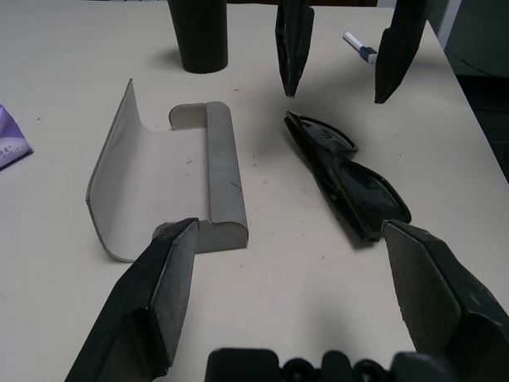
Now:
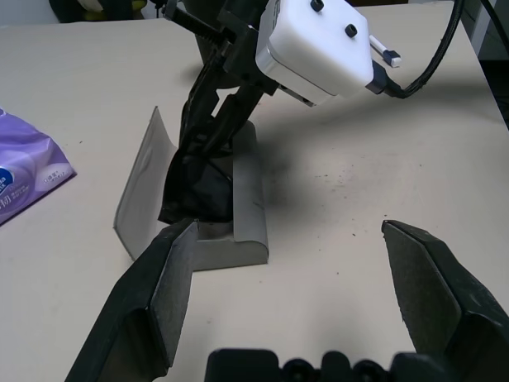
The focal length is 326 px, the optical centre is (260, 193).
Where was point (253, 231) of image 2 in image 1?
[231, 212]
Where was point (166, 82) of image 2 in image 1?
[136, 63]
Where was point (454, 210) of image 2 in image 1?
[432, 197]
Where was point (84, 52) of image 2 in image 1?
[44, 27]
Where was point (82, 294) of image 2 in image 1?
[37, 279]
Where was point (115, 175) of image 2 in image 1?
[78, 154]
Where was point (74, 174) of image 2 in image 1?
[31, 151]
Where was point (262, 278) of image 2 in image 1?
[241, 261]
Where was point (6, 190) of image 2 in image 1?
out of view
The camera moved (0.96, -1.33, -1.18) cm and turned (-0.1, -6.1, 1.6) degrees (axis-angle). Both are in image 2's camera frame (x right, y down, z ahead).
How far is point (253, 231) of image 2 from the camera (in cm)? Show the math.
In image 1: (231, 212)
Lens distortion: small
Corrected for the turn = (231, 212) rotated by (0.1, 6.1, -1.6) degrees = (266, 212)
Disparity in y = 212 − 231 = -19 px
Pixels from centre = 212 − 193 = 19 px
Depth = (focal length × move down − pixels from centre × move ahead) / disparity = (326 × (-1.33) − 19 × (-1.18)) / (-19) = (-433.58 − (-22.42)) / (-19) = -411.16 / (-19) = 21.6 cm
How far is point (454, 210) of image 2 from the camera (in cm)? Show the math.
In image 1: (432, 197)
Lens distortion: small
Corrected for the turn = (432, 197) rotated by (0.1, 6.1, -1.6) degrees = (479, 191)
Disparity in x = 479 − 454 = 25 px
Pixels from centre = 479 − 260 = 219 px
Depth = (focal length × move right − pixels from centre × move ahead) / disparity = (326 × 0.96 − 219 × (-1.18)) / 25 = (312.96 − (-258.42)) / 25 = 571.38 / 25 = 22.9 cm
